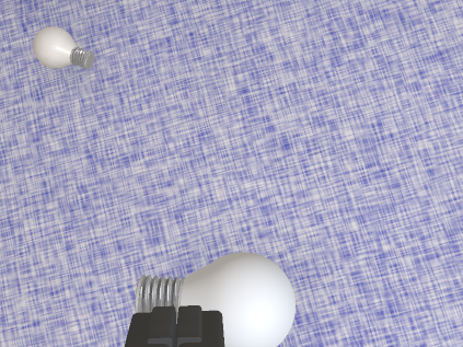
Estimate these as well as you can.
> How far does the bulb @ column 233, row 292 sit to either side of the jaws (m)? Reply in plain English.
Should be 0.024 metres right.
> Need the vertical delta between the gripper's pointing axis and the bulb @ column 60, row 49 in tool coordinates. Measure in m. Reply in plain English.
Looks like 0.091 metres up.
> Give the lateral move that would center the gripper on the bulb @ column 60, row 49. Measure in m. Reply in plain English.
Looks like 0.084 metres left.
> The gripper must shift which way to line up with the surface at column 345, row 235, left or right? Reply in plain English.
Pretty sure it's right.
> Would the gripper still be short of the bulb @ column 60, row 49 after advancing 0.09 metres in the direction it points? Write 1 for yes and 0 for no.
1
> find the forward offset of the bulb @ column 233, row 292 from the fingertips along the approach axis
Measure in m. Reply in plain English.
Approx. 0.080 metres.
> If I'm looking through this camera, how far away is the surface at column 345, row 235 (m)? Reply in plain English.
That's 0.297 metres.
